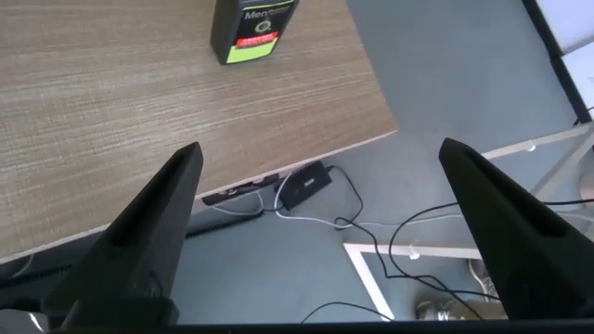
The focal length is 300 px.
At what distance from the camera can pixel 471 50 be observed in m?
1.75

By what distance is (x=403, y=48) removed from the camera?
151.9cm

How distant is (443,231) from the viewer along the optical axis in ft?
4.43

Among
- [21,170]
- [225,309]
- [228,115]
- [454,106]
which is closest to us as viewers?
[21,170]

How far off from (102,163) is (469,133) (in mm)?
1703

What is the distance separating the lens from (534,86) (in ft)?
6.33

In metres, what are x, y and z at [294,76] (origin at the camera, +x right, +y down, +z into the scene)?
(-0.001, -0.103, 0.351)

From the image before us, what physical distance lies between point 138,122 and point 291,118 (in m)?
0.15

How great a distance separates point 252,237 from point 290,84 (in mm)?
768

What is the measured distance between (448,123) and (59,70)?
1.60 m

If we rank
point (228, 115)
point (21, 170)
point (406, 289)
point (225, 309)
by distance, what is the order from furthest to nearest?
point (406, 289) → point (225, 309) → point (228, 115) → point (21, 170)

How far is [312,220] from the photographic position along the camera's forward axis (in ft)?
3.67

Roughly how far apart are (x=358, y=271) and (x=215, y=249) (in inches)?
21.06

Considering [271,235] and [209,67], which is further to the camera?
[271,235]

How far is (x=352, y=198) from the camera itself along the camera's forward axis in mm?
1204

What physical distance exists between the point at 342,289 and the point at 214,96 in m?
0.98

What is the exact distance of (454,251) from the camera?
0.69m

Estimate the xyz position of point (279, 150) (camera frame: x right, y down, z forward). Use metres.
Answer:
(-0.017, -0.016, 0.325)

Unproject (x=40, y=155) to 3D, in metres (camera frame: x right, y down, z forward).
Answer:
(-0.202, -0.008, 0.240)

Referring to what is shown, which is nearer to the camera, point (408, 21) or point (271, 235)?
point (271, 235)

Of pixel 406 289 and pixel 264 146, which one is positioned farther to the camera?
pixel 406 289

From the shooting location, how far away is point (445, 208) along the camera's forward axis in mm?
1385

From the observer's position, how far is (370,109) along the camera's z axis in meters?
0.39
